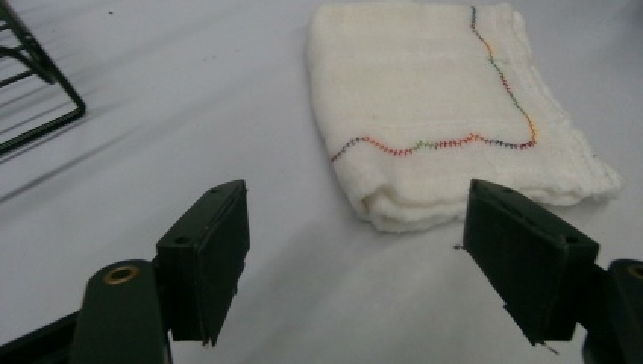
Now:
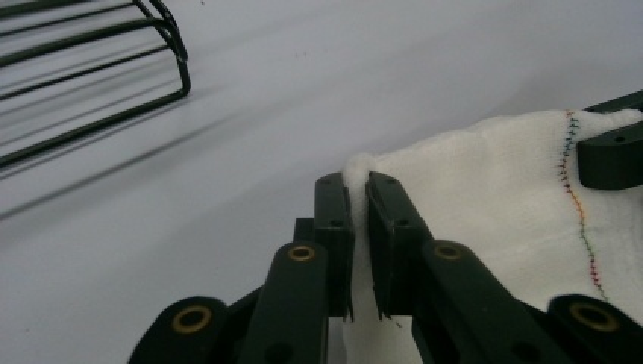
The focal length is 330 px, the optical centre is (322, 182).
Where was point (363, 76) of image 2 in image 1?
[272, 74]
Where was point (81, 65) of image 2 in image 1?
out of view
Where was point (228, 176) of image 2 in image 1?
[120, 194]
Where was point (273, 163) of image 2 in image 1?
[168, 175]
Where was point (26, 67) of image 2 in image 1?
out of view
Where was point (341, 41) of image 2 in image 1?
[254, 39]
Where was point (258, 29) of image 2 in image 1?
[167, 36]
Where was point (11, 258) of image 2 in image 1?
out of view
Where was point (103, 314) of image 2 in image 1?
out of view
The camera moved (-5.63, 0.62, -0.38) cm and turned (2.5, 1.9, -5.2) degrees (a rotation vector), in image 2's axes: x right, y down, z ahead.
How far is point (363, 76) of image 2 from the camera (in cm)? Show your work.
Match in image 1: (272, 74)
Lens distortion: small
Without the rotation = (272, 74) rotated by (-2.5, -1.9, 5.2) degrees = (271, 85)
Disparity in x = 271 − 363 = -92 px
Pixels from centre = 271 − 322 = -51 px
Depth = (focal length × move right − pixels from centre × move ahead) / disparity = (330 × (-5.63) − (-51) × (-0.38)) / (-92) = (-1857.9 − 19.38) / (-92) = -1877.28 / (-92) = 20.4 cm
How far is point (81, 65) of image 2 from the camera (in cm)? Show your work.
Match in image 1: out of view, so can't triangulate
Depth ≈ 17.7 cm
